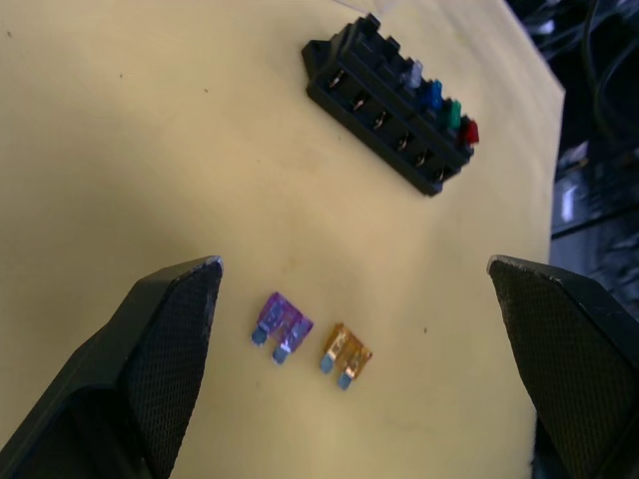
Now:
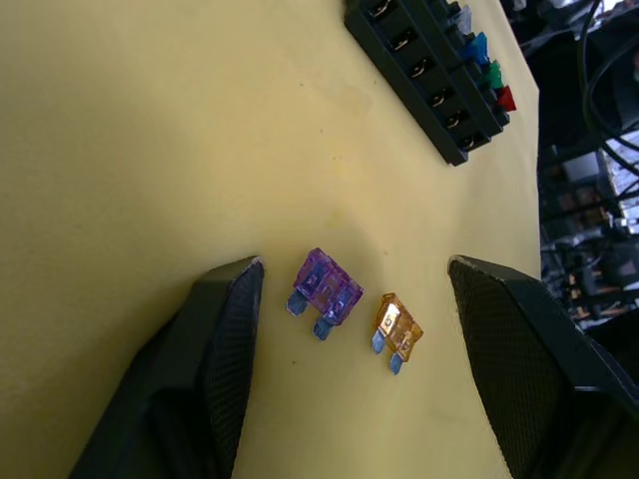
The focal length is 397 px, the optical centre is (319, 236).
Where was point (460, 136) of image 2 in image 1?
[432, 170]
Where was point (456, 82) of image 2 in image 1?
[414, 128]
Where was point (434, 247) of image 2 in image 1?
[402, 276]
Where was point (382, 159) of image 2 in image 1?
[345, 205]
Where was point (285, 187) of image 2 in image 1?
[242, 246]
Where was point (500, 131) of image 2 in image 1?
[465, 162]
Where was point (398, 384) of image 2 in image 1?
[347, 399]
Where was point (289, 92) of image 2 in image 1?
[248, 168]
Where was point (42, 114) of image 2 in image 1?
[56, 227]
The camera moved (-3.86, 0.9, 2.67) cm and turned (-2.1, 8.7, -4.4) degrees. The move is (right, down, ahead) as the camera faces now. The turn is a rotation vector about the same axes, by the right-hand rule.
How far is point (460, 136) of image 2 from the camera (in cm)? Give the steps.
Same point in image 1: (432, 170)
Lens distortion: small
Corrected for the turn = (432, 170) rotated by (2.1, -8.7, 4.4) degrees = (375, 164)
Disparity in x = 375 - 460 = -85 px
Pixels from centre = 375 - 319 = 56 px
Depth = (focal length × move right - pixels from centre × move ahead) / disparity = (397 × (-3.86) - 56 × 2.67) / (-85) = (-1532.42 - 149.52) / (-85) = -1681.94 / (-85) = 19.8 cm
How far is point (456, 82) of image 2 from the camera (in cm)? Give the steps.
Same point in image 1: (414, 128)
Lens distortion: small
Corrected for the turn = (414, 128) rotated by (2.1, -8.7, 4.4) degrees = (361, 120)
Disparity in x = 361 - 456 = -95 px
Pixels from centre = 361 - 319 = 42 px
Depth = (focal length × move right - pixels from centre × move ahead) / disparity = (397 × (-3.86) - 42 × 2.67) / (-95) = (-1532.42 - 112.14) / (-95) = -1644.56 / (-95) = 17.3 cm
